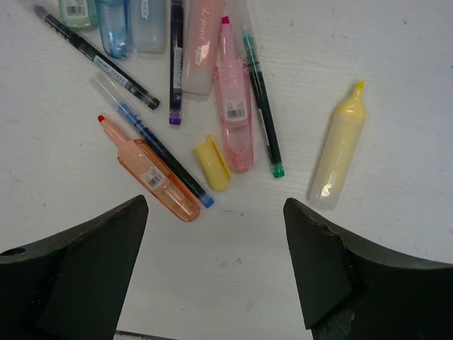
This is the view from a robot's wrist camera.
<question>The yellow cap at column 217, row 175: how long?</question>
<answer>Approx. 0.039 m.</answer>
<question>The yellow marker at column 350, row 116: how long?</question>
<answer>Approx. 0.104 m.</answer>
